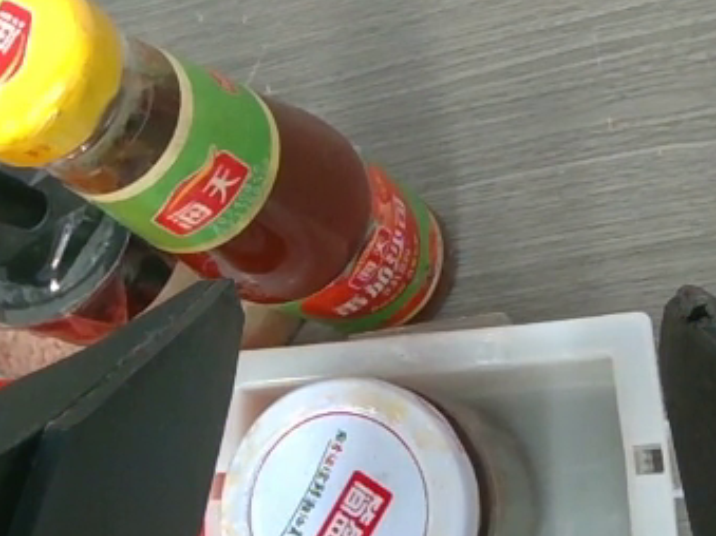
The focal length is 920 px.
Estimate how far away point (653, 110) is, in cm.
31.8
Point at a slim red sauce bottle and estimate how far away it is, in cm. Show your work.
Pixel: (212, 167)
Edges: (151, 241), (235, 85)
Apparent size = sqrt((235 - 151)^2 + (241 - 85)^2) = 177 px
Real size: about 3.8 cm
Depth = focal length * real size / apparent size = 920 * 3.8 / 177 = 19.8 cm
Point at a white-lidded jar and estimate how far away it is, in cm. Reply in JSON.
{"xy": [381, 511], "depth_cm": 20.7}
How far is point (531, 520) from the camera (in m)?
0.272
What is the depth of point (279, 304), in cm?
24.7
